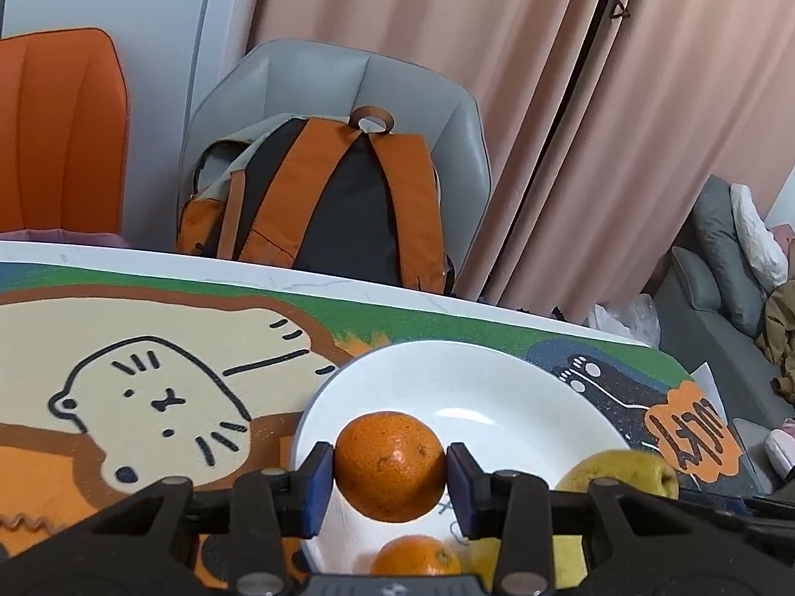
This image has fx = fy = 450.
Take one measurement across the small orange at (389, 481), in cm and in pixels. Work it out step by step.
Real size ≈ 3.5 cm
Endpoints: (389, 411), (389, 521)
Apparent size = 521 - 411 = 110 px
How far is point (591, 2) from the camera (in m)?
0.983
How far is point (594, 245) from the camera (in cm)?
167.4
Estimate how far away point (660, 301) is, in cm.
177.2
